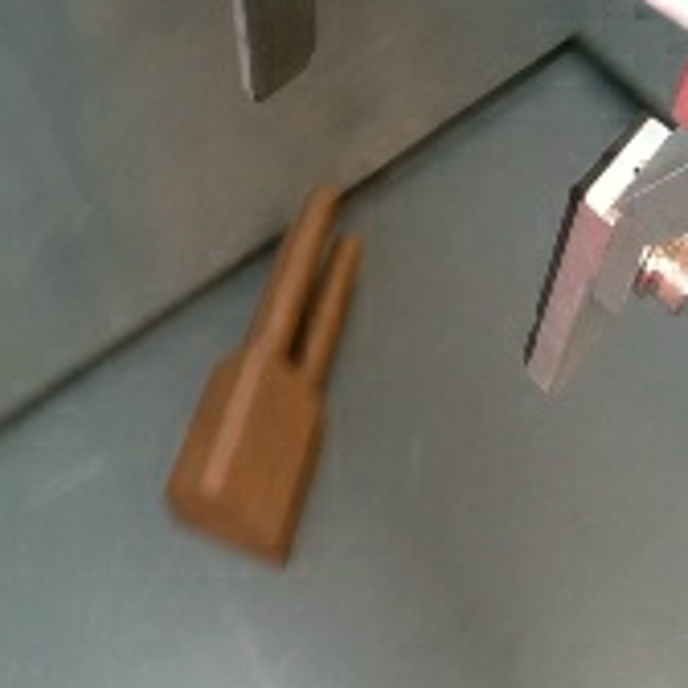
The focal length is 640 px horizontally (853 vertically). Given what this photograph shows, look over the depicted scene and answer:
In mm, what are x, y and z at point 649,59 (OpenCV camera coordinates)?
(146, -102, 298)

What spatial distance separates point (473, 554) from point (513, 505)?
0.020 metres

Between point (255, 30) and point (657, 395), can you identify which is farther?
point (657, 395)

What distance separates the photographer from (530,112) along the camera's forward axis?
1.008 ft

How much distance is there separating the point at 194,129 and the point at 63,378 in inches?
3.38

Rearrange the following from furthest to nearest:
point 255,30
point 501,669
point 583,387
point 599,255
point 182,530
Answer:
point 583,387 → point 182,530 → point 501,669 → point 255,30 → point 599,255

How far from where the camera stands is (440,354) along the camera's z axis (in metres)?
0.250

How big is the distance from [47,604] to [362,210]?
16.6 cm

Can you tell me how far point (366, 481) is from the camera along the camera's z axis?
0.228 meters

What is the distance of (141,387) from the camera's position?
245 millimetres

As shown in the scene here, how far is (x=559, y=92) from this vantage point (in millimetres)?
313

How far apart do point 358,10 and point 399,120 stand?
0.129ft

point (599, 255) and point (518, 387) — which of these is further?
point (518, 387)

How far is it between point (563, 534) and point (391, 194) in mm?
131

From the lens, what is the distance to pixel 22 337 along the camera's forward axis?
9.10 inches

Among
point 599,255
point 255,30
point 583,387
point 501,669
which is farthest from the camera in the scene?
point 583,387

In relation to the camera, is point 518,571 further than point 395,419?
No

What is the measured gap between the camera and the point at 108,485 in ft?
0.751

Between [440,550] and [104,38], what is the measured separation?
0.592ft

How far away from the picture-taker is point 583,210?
0.105m

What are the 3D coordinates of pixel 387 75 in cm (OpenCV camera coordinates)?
(1.9, -8.8, 27.7)

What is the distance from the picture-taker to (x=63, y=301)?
0.235 metres

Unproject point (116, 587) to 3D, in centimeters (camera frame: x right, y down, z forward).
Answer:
(-7.5, 6.0, 21.4)
